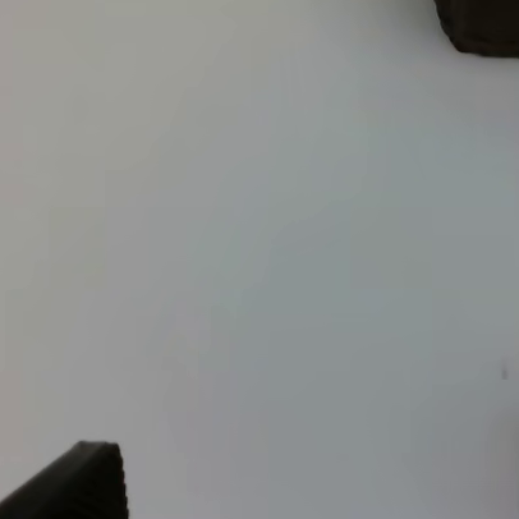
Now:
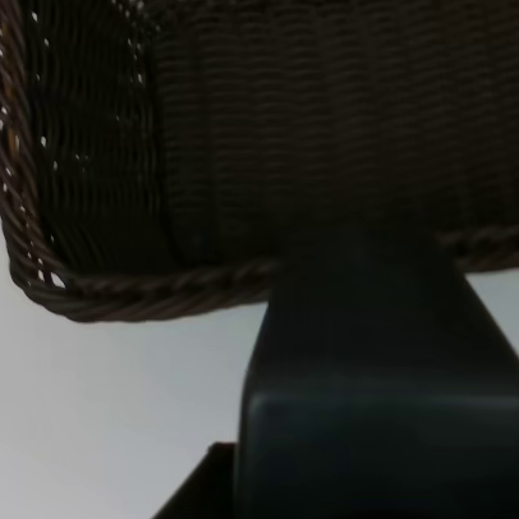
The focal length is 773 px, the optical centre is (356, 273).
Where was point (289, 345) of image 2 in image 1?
on the gripper
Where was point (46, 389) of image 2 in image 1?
[343, 101]
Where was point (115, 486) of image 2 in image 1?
[387, 175]
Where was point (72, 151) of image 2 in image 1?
out of view
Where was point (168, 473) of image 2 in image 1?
[430, 174]
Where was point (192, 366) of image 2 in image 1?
[460, 107]
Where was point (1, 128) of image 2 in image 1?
out of view
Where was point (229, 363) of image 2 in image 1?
[489, 110]
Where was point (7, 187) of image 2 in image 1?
out of view
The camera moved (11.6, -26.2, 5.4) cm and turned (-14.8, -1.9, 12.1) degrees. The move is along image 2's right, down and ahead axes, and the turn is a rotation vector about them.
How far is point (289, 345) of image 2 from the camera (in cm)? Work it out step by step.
In image 1: it moves with the camera, so can't triangulate
Estimated depth ~ 9.0 cm
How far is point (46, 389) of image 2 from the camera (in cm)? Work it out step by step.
In image 1: (343, 101)
Lens distortion: small
Corrected for the turn = (343, 101) rotated by (14.8, 1.9, -12.1) degrees = (307, -120)
Parallax in y = -120 - 389 = -509 px
Pixels from centre = -120 - 273 = -393 px
Depth = (focal length * move down - pixels from centre * move ahead) / parallax = (773 * (-26.2) - (-393) * 5.4) / (-509) = (-20252.6 - (-2122.2)) / (-509) = -18130.4 / (-509) = 35.6 cm
